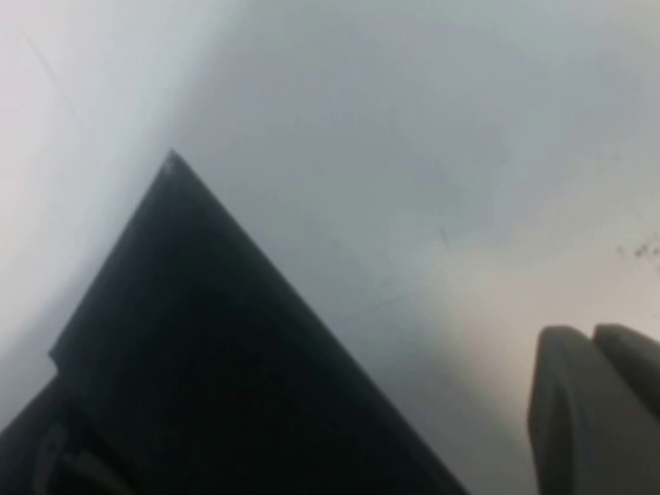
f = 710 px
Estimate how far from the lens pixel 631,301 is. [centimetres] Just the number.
15.3
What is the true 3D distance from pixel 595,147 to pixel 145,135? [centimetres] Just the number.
11.1
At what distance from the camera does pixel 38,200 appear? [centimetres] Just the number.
19.7
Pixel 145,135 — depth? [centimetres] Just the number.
18.6
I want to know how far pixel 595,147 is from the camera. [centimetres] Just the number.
15.4
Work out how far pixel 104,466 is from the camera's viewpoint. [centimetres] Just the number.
16.9
